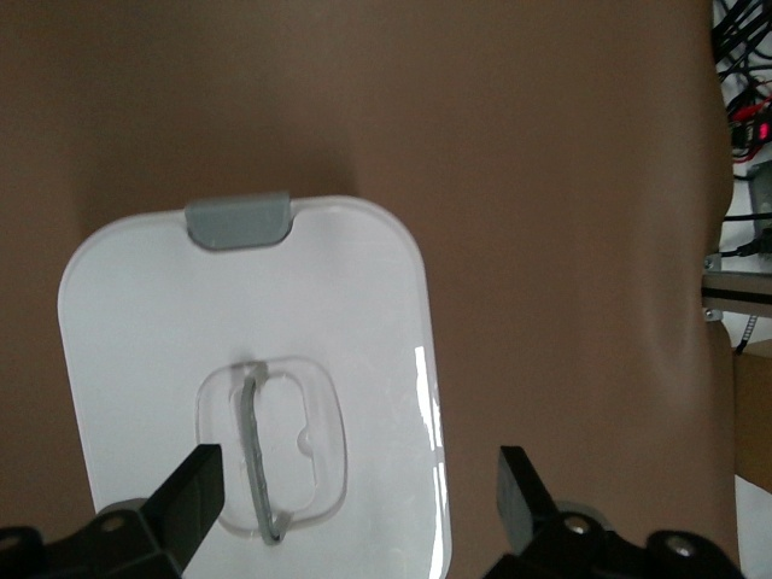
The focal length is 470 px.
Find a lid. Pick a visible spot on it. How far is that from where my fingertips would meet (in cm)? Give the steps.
Where the fingertips would meet: at (360, 471), depth ~ 16.4 cm
Lid: at (145, 313), depth ~ 29.0 cm
Forward = object depth - fingertip depth = 29.0 - 16.4 = 12.6 cm
Right of the fingertips ~ -14.2 cm
Down from the fingertips ~ -5.1 cm
Straight-line distance = sqrt(forward**2 + right**2 + down**2) = sqrt(12.6**2 + (-14.2)**2 + (-5.1)**2) = 19.7 cm
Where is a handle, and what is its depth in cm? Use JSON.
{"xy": [253, 452], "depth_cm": 30.0}
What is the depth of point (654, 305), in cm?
53.9
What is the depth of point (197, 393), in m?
0.301
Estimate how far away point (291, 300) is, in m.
0.306
